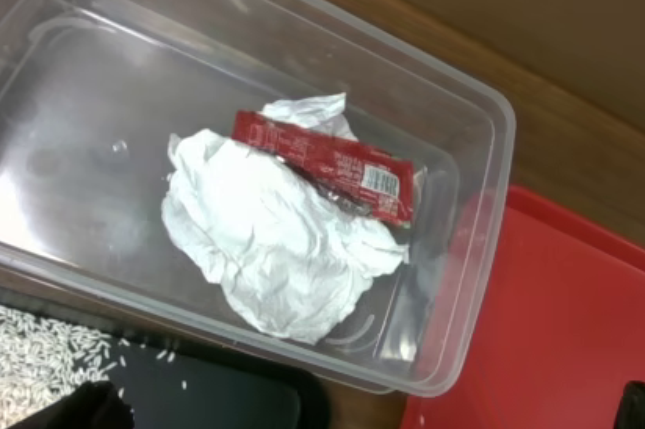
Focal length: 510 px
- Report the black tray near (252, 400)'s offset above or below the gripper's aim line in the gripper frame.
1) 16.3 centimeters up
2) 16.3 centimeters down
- 2
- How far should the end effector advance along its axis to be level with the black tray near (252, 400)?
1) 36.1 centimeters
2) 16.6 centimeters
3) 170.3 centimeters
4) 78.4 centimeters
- 2
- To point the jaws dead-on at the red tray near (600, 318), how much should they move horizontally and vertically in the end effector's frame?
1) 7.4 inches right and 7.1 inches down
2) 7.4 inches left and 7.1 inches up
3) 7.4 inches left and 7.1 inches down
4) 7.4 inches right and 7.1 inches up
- 1
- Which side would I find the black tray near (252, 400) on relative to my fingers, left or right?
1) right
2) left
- 2
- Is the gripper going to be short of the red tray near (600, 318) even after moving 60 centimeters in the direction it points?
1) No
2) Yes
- 1
